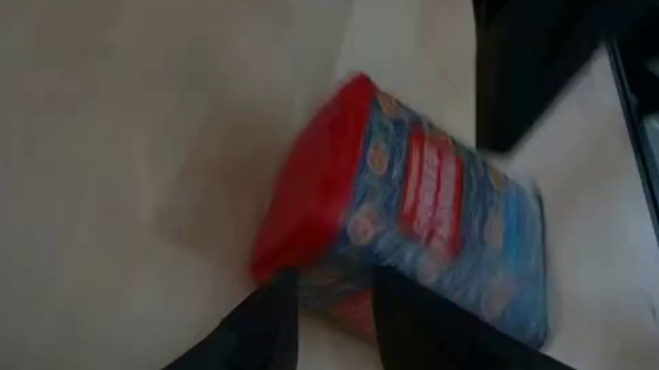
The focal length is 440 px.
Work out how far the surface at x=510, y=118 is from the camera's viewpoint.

6 in.

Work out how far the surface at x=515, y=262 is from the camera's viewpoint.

5 in.

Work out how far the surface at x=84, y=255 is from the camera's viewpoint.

5 in.

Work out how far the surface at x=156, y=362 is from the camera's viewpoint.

4 in.

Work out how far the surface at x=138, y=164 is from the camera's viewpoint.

5 in.

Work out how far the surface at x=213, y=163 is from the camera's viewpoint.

6 in.

